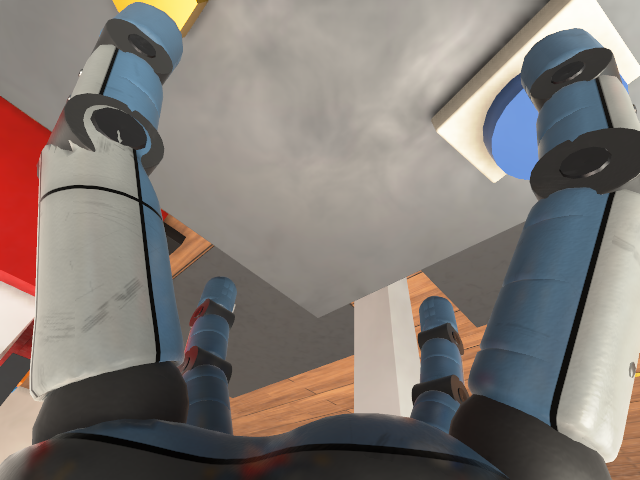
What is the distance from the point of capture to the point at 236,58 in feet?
0.689

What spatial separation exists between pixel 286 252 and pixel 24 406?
4232 mm

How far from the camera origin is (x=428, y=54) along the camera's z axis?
0.199m

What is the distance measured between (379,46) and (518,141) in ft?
0.345

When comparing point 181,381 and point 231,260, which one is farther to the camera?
point 231,260

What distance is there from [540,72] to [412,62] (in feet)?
0.459

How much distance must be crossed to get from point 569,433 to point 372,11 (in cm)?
21.9

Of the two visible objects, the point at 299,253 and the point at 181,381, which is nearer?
the point at 181,381

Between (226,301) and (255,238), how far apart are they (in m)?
0.158

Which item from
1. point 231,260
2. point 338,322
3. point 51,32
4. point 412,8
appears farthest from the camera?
point 338,322

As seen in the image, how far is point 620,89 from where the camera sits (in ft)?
0.210

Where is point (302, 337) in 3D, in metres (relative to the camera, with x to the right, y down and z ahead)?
(-0.113, 0.629, 2.010)

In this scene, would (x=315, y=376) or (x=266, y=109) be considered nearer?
(x=266, y=109)

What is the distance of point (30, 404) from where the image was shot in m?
3.064

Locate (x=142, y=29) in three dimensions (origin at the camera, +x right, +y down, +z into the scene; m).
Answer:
(-0.047, -0.055, 0.082)

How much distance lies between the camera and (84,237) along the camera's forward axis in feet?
0.157

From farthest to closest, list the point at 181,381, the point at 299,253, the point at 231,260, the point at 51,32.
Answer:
the point at 231,260, the point at 299,253, the point at 51,32, the point at 181,381

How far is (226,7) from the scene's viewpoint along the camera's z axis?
19.2 centimetres

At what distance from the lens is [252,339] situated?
208.0 cm

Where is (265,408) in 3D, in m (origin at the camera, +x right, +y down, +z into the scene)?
(-0.510, 1.576, 2.913)

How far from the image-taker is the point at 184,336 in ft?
6.986

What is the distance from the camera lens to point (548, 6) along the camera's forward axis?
174 mm

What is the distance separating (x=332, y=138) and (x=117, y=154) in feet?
0.658
